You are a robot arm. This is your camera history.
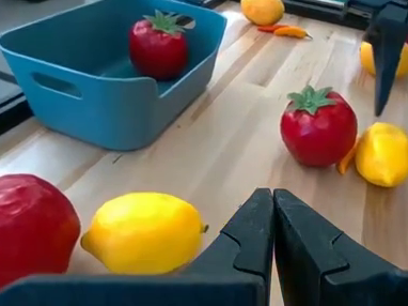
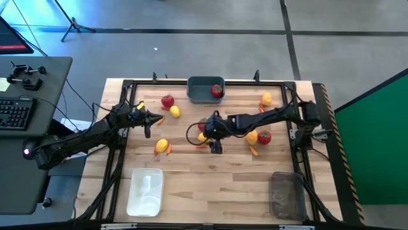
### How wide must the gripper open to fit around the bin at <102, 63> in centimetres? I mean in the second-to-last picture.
20.7

